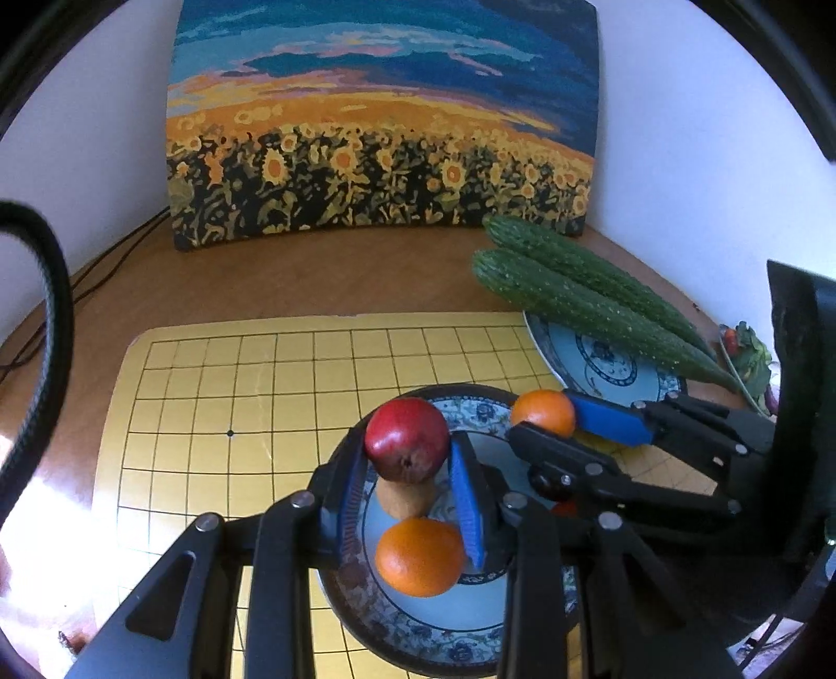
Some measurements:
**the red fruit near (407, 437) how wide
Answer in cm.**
Probably around 3.0 centimeters.

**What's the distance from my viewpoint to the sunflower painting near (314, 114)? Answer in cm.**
Roughly 21.0 centimeters.

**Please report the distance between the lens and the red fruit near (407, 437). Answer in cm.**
10.5 centimeters, roughly.

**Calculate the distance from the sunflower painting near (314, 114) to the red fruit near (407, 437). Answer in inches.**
10.6 inches or so.

